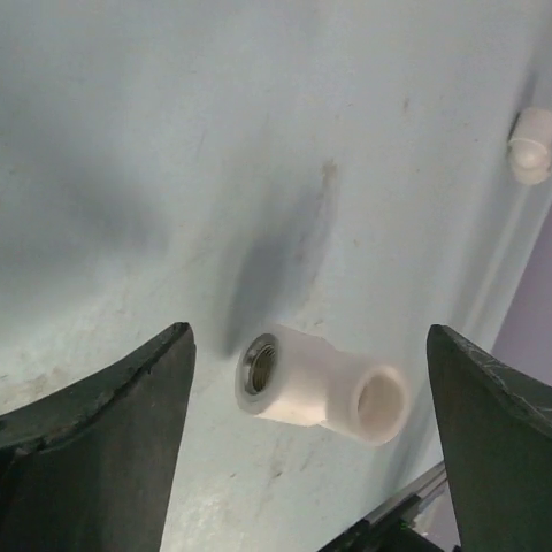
The separation between the fingertips and the short white elbow fitting located at (307, 384) measures 4.1 centimeters.
